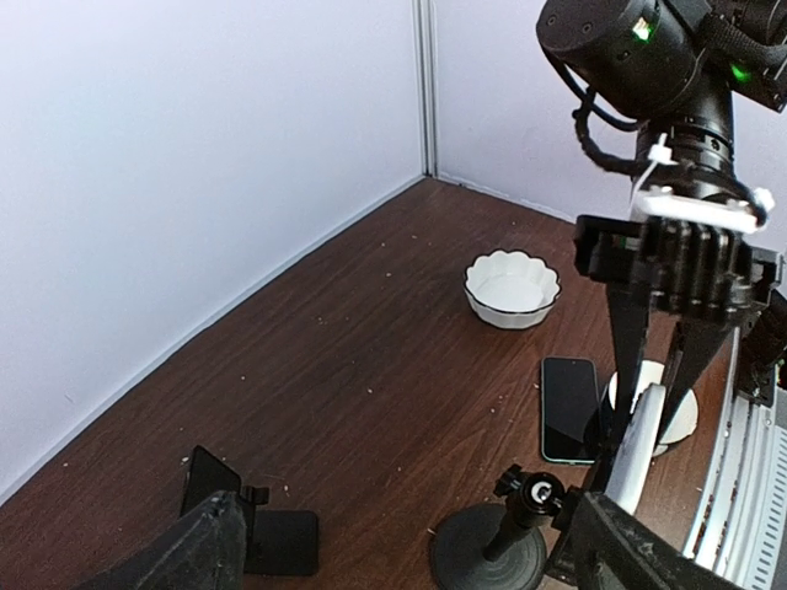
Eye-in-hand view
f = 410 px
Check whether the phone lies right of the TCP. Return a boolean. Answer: True
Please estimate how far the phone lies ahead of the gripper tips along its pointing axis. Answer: 33.4 centimeters
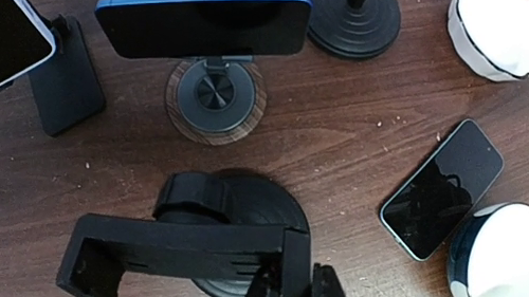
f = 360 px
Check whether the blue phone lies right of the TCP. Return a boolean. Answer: False
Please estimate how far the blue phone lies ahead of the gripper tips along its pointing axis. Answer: 16.9 centimeters
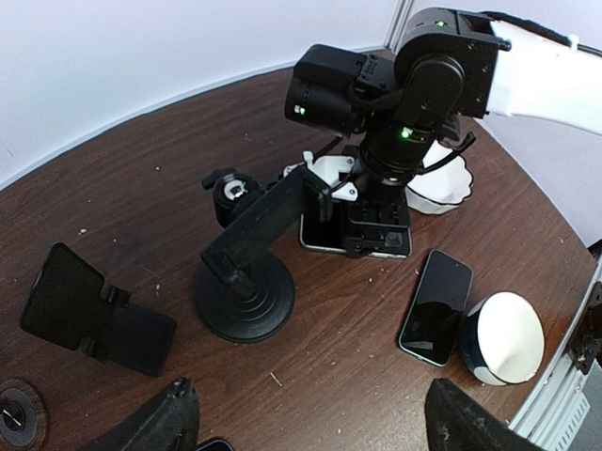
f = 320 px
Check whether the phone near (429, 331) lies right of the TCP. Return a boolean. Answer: True
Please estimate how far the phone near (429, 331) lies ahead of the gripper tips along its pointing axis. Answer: 21.1 centimeters
